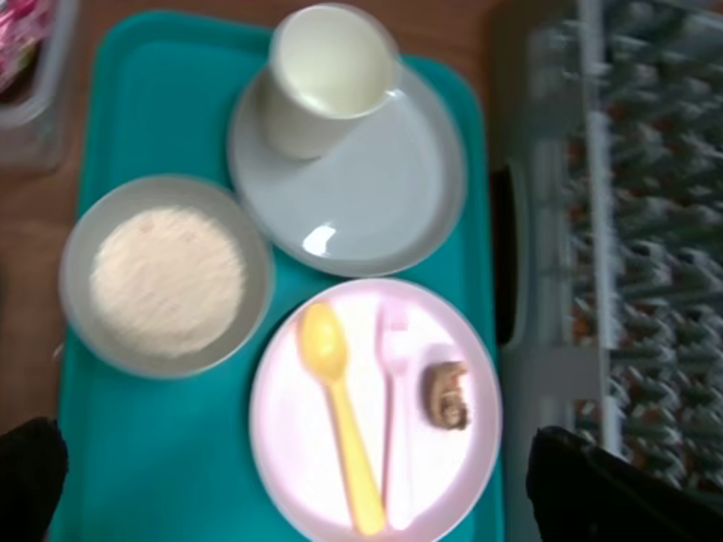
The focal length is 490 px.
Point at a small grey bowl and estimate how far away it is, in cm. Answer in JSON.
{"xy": [181, 190], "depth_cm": 31.1}
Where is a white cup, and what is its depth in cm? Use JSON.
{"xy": [335, 66], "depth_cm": 30.6}
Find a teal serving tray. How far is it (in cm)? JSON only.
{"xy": [164, 487], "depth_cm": 31.0}
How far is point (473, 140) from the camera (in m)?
0.41
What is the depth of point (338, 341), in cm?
34.2
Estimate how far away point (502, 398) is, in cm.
37.2
